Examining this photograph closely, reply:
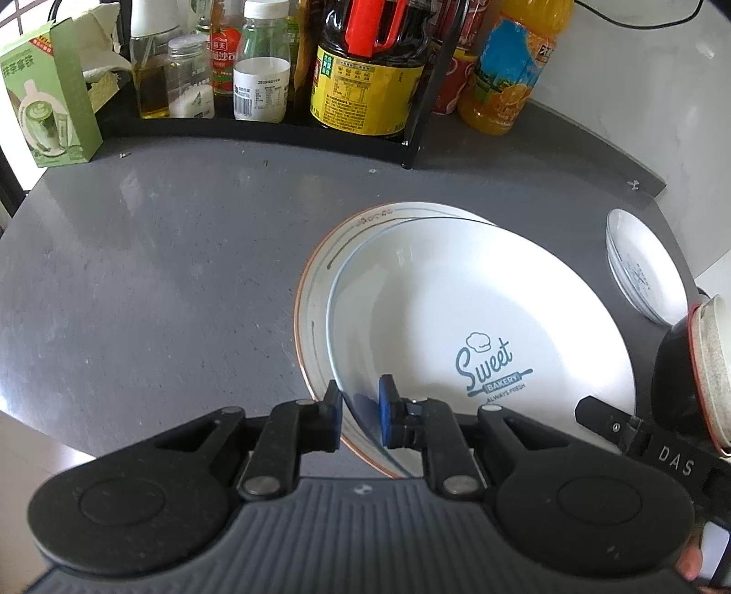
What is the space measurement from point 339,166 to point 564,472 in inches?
11.66

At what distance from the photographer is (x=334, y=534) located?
4.7 centimetres

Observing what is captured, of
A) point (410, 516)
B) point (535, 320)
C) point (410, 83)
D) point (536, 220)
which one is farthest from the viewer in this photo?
point (536, 220)

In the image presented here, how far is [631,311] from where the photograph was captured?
29.8cm

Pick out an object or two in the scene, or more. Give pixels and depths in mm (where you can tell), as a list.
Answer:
- orange-rimmed plate (315, 283)
- green box (50, 101)
- smaller white printed plate (649, 265): 341 mm
- black wire rack (274, 128)

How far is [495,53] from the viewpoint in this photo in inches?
11.71

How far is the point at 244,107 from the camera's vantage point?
27.0cm

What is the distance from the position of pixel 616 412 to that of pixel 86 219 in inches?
16.17

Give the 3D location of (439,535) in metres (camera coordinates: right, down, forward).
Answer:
(0.013, 0.039, 0.046)

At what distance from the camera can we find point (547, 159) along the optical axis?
405 millimetres

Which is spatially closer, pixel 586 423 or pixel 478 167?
pixel 586 423

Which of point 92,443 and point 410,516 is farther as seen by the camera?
point 92,443

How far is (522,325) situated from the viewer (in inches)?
7.38

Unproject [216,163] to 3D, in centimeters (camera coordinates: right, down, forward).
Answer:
(-13.2, -12.8, 27.1)

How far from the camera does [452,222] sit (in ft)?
0.657

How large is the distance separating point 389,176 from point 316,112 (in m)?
0.094

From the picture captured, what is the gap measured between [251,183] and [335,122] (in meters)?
0.094

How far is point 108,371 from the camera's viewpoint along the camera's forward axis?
0.568 feet
